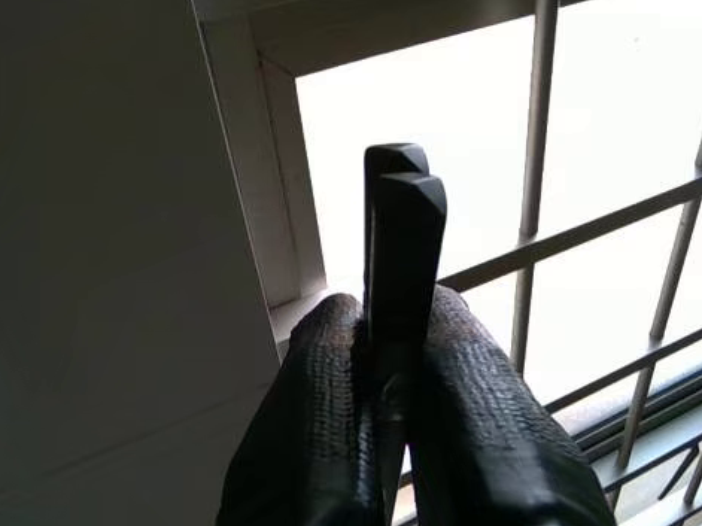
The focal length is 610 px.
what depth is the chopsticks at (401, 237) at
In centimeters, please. 7.1 cm.
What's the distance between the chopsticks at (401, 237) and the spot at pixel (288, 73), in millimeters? 204 mm.
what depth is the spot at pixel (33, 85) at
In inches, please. 7.0 in.
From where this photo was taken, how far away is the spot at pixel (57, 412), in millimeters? 245 mm.
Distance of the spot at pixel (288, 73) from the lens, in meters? 0.257 m.
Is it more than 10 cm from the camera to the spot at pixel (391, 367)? Nope.
